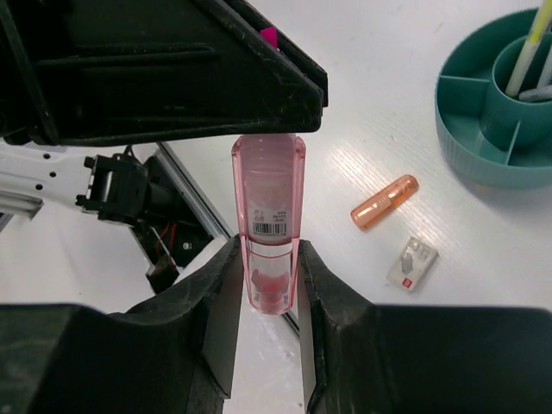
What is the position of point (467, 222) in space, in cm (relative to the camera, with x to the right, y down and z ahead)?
(19.8, 1.9, 36.1)

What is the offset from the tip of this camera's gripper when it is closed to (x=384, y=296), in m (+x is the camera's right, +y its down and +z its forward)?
(0.119, 0.084, 0.231)

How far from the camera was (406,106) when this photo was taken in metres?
0.418

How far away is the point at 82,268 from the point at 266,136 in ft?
2.016

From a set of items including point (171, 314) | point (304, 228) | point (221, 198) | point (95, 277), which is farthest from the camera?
point (95, 277)

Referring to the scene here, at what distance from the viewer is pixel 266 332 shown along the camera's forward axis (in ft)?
1.391

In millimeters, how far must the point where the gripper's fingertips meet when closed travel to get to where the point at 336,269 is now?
276

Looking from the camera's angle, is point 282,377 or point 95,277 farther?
point 95,277

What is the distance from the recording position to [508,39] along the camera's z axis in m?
0.322

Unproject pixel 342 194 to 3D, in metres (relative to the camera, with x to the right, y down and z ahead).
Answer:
(0.075, -0.013, 0.427)

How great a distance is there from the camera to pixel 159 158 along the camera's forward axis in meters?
0.570

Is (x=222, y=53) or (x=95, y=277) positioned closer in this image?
(x=222, y=53)

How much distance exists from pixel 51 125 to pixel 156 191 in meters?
0.405

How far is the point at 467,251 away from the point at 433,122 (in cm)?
15.5

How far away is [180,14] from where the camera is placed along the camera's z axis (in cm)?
9.3

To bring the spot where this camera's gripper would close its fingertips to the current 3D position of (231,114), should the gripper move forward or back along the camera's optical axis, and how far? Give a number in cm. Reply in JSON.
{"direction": "back", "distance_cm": 4.4}

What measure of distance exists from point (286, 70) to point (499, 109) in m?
0.263

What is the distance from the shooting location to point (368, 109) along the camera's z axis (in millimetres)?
438

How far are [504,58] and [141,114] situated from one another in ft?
0.985

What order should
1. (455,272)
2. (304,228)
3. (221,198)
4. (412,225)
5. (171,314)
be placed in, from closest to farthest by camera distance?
(171,314) → (455,272) → (412,225) → (304,228) → (221,198)

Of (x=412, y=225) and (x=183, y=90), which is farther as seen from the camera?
(x=412, y=225)

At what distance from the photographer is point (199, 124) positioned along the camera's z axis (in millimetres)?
106

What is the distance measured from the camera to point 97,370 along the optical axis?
0.127ft

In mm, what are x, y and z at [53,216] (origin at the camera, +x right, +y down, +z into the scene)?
(-456, 23, 665)

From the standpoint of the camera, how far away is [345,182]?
0.429 metres

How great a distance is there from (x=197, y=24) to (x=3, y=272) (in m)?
0.840

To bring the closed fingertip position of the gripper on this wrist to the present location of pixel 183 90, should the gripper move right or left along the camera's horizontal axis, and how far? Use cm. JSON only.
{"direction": "left", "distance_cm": 2.5}
